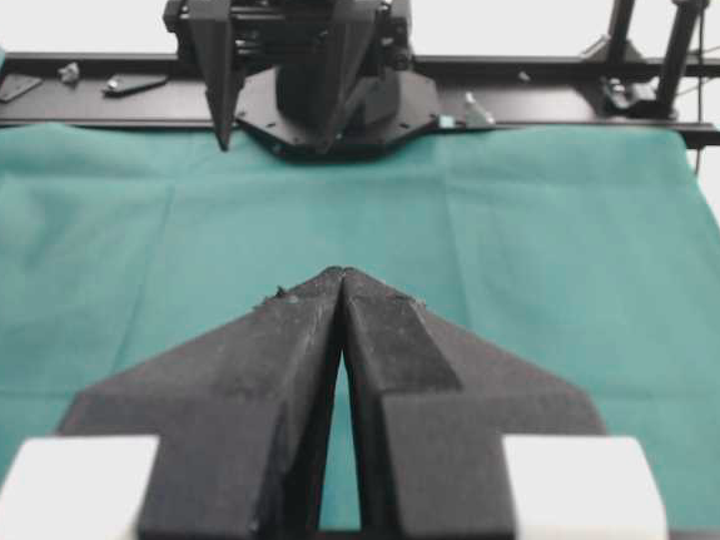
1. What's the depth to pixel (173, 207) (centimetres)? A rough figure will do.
Pixel (173, 207) lies at roughly 62 centimetres from the camera.
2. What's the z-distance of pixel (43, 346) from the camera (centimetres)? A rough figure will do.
The estimated depth of pixel (43, 346) from the camera is 50 centimetres.
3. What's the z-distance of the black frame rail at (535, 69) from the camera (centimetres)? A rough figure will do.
Relative to the camera, the black frame rail at (535, 69) sits at a depth of 83 centimetres.
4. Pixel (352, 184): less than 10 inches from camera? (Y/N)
N
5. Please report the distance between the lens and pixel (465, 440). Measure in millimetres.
Looking through the camera, pixel (465, 440) is about 56 millimetres away.
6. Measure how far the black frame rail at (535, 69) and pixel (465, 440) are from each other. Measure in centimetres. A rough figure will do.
A string stretched from the black frame rail at (535, 69) to pixel (465, 440) would measure 82 centimetres.
